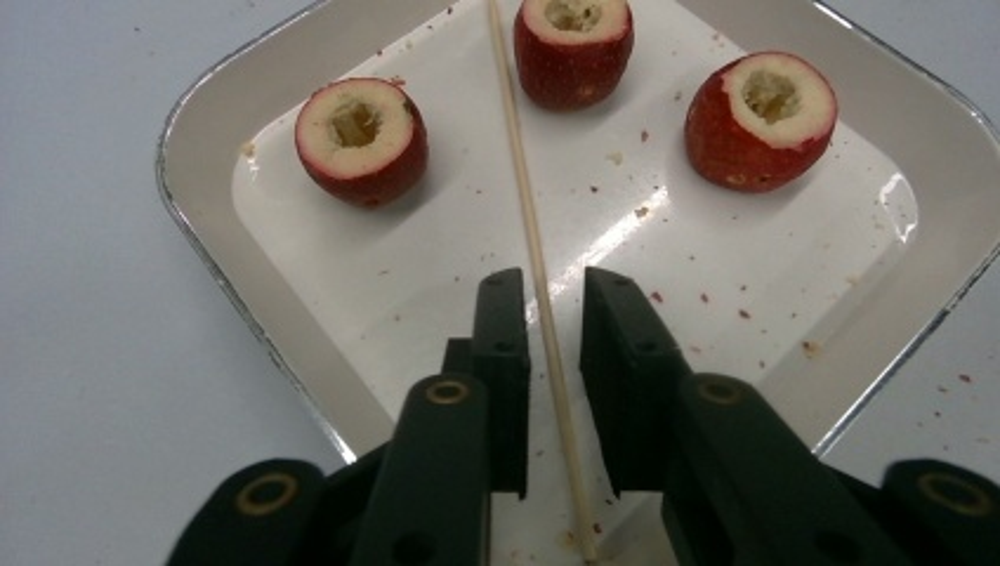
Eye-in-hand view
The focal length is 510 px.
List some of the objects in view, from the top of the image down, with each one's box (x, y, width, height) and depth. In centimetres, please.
1. cored red apple: [514, 0, 120, 111], 11.8 cm
2. white metal tray: [158, 0, 842, 564], 11.7 cm
3. cored red apple: [684, 52, 153, 141], 11.0 cm
4. cored red apple: [295, 78, 134, 130], 11.9 cm

